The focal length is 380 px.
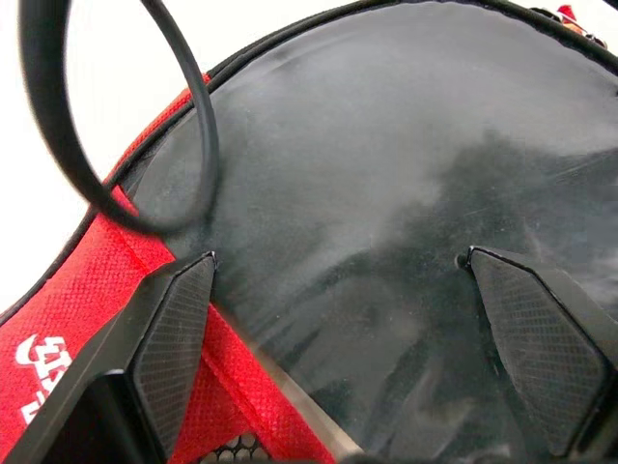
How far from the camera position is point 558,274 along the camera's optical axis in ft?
0.251

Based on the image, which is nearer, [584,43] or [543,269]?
[543,269]

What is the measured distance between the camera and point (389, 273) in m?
0.103

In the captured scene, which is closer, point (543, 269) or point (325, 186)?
point (543, 269)

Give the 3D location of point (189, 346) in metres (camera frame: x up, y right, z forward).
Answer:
(-0.024, -0.024, 0.081)

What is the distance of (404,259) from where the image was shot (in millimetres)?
104

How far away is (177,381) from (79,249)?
6.1 cm

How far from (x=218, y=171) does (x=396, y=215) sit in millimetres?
54

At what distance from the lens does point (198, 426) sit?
89 millimetres

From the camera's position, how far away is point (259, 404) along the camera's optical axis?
0.086 m

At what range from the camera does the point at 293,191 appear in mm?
112

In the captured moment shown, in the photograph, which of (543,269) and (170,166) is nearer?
(543,269)

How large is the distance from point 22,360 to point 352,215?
95 mm

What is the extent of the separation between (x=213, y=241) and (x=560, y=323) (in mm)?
83

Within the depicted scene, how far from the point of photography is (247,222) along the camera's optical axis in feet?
0.357

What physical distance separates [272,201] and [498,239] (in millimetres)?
64

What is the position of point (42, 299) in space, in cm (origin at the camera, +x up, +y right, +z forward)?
(-1.9, -7.3, 10.4)

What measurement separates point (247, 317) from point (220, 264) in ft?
0.054

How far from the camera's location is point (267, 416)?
8.5 cm

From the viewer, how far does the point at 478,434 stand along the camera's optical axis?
0.286ft

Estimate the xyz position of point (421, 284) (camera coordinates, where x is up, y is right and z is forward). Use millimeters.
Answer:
(-14, 32, 102)
